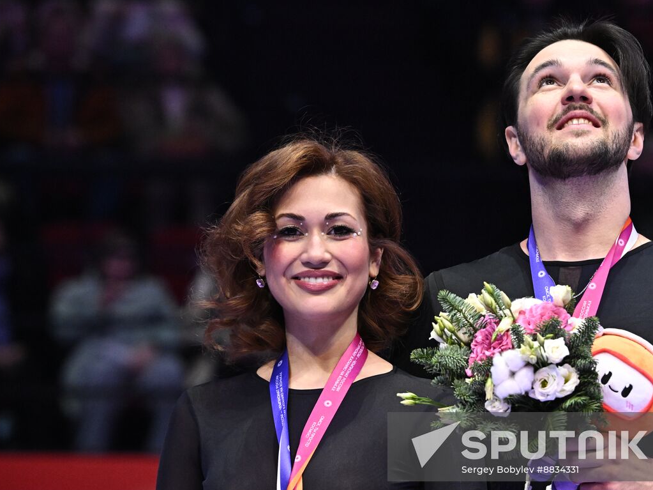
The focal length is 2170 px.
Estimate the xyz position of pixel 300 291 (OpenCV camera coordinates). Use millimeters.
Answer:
(-63, 112, 5208)

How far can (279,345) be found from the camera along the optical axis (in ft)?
18.3

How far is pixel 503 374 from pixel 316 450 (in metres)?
0.97

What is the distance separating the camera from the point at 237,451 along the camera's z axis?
16.9 ft

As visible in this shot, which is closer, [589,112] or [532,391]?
[532,391]

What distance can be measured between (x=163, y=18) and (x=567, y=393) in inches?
386

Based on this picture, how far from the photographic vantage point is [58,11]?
13.4m

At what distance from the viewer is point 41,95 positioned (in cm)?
1312

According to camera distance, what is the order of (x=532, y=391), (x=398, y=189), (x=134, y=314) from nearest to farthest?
(x=532, y=391)
(x=398, y=189)
(x=134, y=314)

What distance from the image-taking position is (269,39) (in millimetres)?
14476

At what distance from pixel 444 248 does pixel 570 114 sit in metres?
7.71

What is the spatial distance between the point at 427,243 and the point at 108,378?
2.45 m

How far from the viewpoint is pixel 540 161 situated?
5322mm

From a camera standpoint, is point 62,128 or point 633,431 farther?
point 62,128

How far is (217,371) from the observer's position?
36.9 feet

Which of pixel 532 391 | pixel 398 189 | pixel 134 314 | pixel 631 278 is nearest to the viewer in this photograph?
pixel 532 391

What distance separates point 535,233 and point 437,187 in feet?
25.5

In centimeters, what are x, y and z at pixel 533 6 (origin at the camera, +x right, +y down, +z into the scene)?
(129, -149, 1354)

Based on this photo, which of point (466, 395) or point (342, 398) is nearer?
point (466, 395)

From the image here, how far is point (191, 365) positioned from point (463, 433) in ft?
23.8

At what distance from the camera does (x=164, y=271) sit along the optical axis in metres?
13.1

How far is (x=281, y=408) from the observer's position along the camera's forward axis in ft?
17.1

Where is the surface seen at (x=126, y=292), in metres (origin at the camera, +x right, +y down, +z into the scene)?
(-1.05, 0.25, 11.46)
